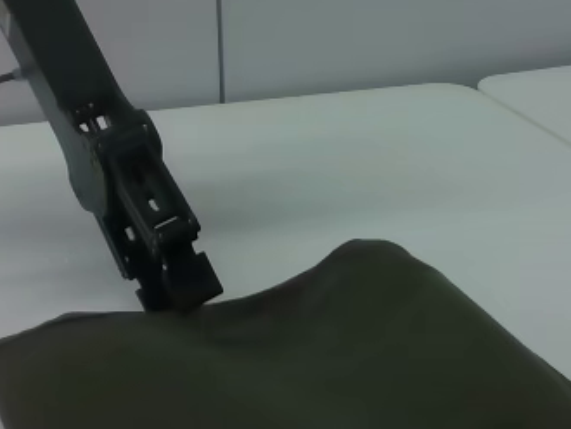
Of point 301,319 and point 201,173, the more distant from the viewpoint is point 201,173.
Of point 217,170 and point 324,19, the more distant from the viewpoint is point 324,19.
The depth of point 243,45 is 31.2 inches.
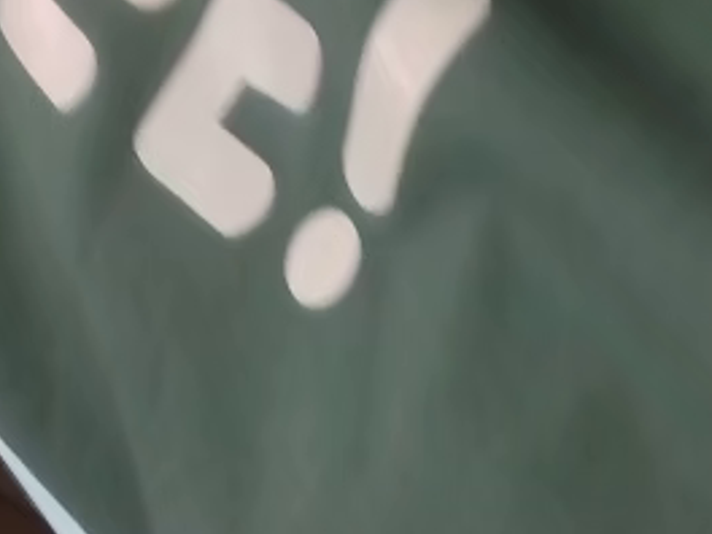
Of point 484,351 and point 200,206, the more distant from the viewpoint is point 200,206.
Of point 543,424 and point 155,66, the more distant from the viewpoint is point 155,66.
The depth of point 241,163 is 10.4 inches.
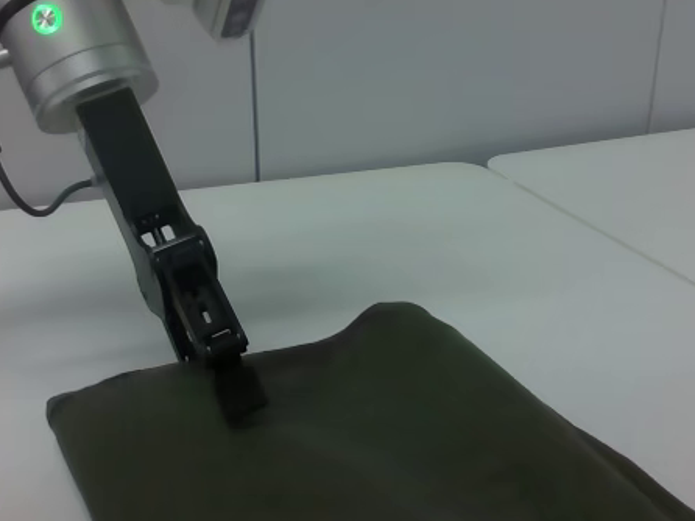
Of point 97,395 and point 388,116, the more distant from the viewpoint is point 388,116.
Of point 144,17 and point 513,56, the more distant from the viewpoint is point 513,56.
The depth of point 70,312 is 22.4 inches.
